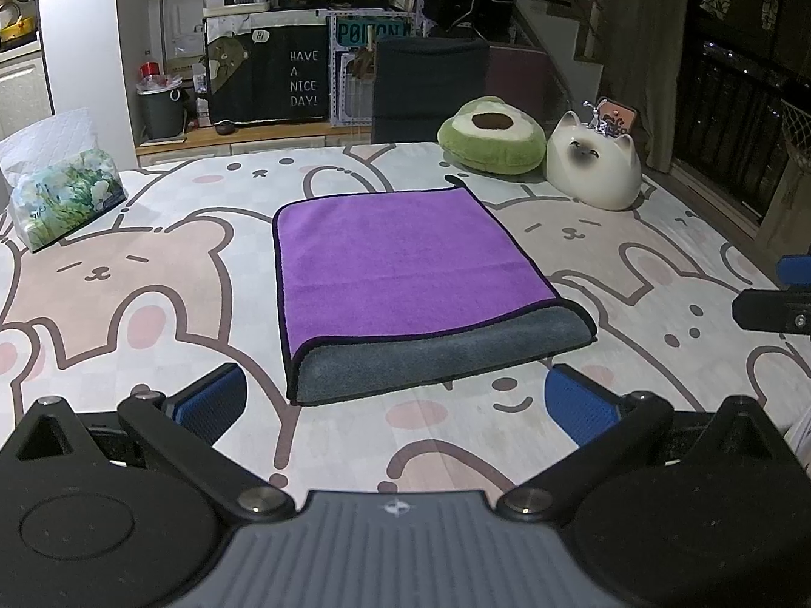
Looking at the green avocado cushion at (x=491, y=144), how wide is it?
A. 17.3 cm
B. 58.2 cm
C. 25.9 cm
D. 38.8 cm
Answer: A
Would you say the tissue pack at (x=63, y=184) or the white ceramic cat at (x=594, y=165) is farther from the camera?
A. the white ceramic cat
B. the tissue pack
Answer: A
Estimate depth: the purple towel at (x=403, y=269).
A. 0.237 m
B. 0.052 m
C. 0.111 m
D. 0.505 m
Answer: D
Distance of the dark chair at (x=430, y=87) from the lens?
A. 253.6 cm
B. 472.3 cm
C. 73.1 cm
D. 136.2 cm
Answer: D
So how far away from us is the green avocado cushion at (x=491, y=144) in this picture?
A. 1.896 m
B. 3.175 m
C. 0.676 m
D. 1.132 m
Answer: C
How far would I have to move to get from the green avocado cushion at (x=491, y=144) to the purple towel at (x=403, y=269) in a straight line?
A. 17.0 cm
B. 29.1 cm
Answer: B
